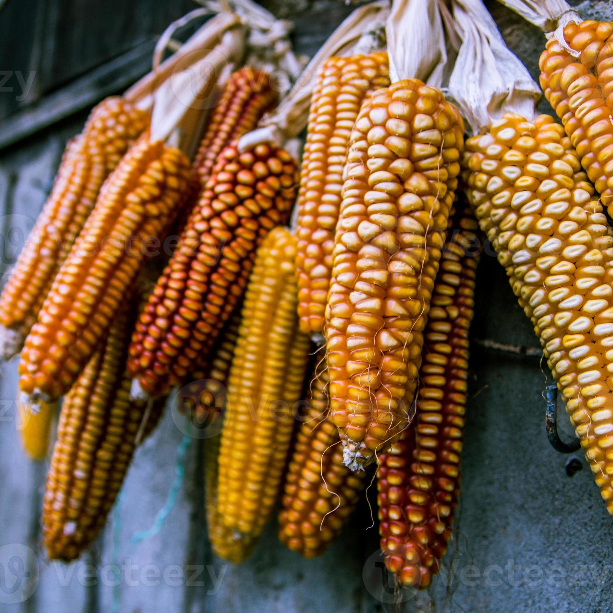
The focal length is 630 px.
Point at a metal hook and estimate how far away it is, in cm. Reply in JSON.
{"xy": [551, 422], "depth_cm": 27.5}
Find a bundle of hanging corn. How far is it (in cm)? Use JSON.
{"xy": [110, 250], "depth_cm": 35.7}
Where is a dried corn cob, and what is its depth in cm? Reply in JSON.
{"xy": [596, 340], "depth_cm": 24.5}
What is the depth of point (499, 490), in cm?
33.6
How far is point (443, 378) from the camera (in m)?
0.289
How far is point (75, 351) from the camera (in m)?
0.340
